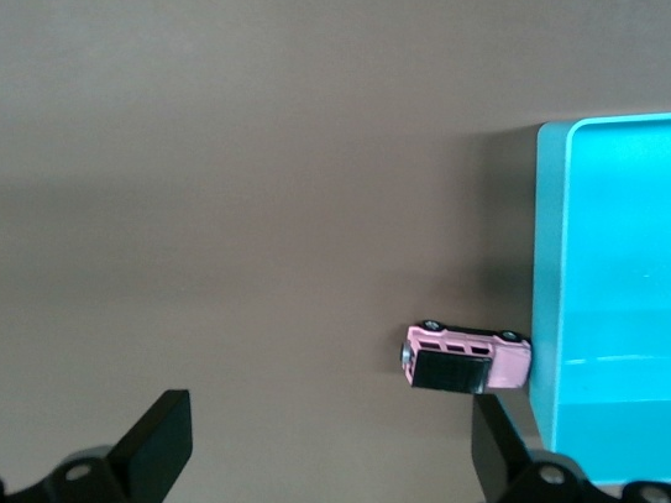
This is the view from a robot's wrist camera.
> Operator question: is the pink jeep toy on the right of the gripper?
yes
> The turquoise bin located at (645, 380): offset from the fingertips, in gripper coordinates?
Move 10.7 inches right, 4.5 inches down and 10.4 inches forward.
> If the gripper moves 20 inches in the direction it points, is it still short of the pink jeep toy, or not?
no
